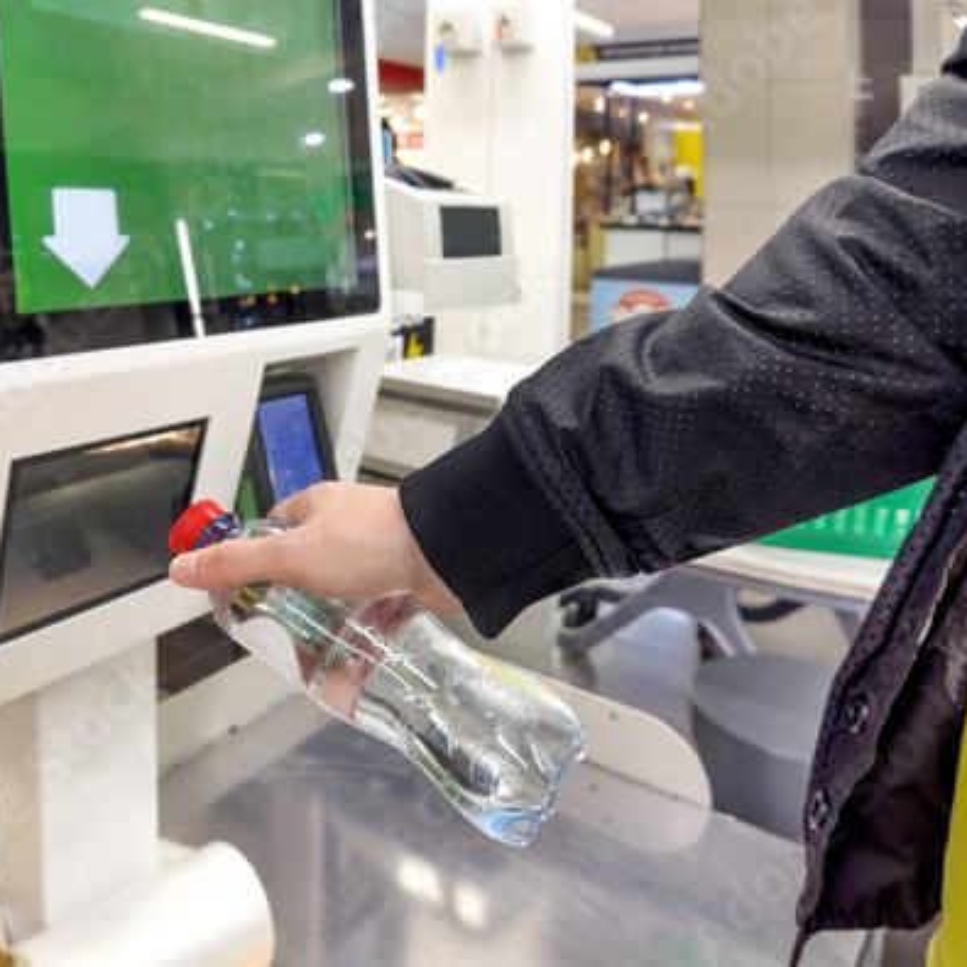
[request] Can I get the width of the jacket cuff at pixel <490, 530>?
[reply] 7.5 centimeters
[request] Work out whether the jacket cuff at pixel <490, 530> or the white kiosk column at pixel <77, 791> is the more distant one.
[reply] the white kiosk column
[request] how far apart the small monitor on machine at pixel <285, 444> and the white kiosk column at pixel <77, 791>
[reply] 24.3 centimeters
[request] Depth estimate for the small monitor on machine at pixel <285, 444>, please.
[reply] 99.8 centimeters
